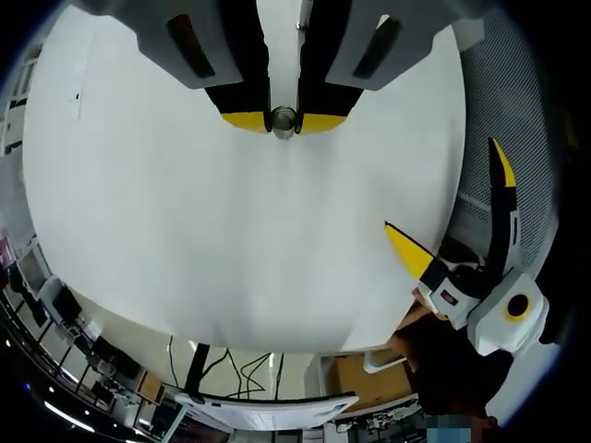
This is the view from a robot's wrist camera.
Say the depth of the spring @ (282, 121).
From the viewpoint of this photo, the spring @ (282, 121) is 109 mm away.

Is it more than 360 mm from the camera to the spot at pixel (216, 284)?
Nope.

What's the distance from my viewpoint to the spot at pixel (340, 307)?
The spot at pixel (340, 307) sits 262 mm from the camera.

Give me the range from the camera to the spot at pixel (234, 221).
The spot at pixel (234, 221) sits 207 mm from the camera.

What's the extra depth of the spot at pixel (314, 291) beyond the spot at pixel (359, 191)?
Seen from the camera, the spot at pixel (314, 291) lies further off than the spot at pixel (359, 191) by about 54 mm.

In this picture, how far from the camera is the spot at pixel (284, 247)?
The spot at pixel (284, 247) is at a depth of 219 mm.

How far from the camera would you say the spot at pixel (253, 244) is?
The range from the camera to the spot at pixel (253, 244) is 218 mm.

